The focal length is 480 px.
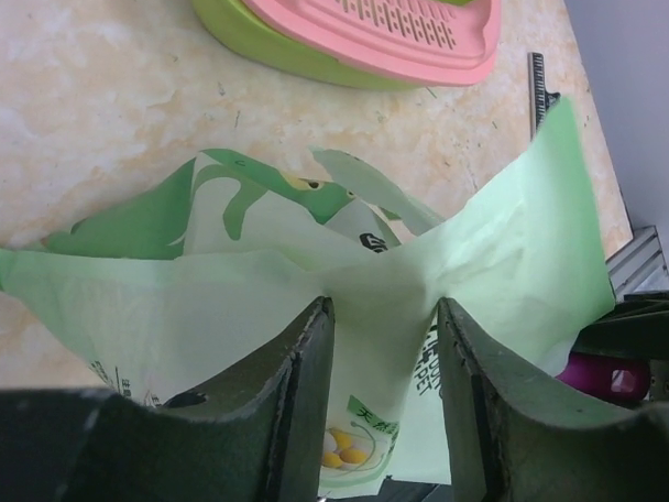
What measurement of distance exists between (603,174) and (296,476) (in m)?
0.756

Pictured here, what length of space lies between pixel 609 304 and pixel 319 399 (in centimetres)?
14.9

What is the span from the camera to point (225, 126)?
0.367m

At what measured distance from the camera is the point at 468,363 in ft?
0.300

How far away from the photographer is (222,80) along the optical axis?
0.370m

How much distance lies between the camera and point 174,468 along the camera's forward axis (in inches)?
1.84

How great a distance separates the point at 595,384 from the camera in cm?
21.2

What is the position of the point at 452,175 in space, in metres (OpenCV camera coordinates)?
(0.128, -0.081, 0.500)

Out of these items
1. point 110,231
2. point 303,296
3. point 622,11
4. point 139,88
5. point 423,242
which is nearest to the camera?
point 423,242

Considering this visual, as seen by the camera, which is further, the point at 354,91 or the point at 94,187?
the point at 354,91

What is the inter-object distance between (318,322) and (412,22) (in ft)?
1.013

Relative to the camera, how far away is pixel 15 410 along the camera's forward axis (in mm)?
35

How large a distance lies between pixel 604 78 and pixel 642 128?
0.339 ft

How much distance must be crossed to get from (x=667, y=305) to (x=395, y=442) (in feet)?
0.461

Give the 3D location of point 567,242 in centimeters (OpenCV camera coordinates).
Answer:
(8.5, -0.3, 16.6)

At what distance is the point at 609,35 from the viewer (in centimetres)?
71.7

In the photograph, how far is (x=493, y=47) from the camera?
0.400 meters

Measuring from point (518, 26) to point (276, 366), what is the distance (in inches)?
26.03

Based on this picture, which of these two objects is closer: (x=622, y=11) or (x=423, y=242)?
(x=423, y=242)

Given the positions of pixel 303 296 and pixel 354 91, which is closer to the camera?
pixel 303 296

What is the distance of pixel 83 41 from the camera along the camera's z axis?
322 millimetres

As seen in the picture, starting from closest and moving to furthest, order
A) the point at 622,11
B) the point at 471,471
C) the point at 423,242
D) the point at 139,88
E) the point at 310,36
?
the point at 471,471 → the point at 423,242 → the point at 310,36 → the point at 139,88 → the point at 622,11

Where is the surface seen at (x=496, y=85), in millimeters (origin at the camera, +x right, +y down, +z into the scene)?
(200, -204, 565)
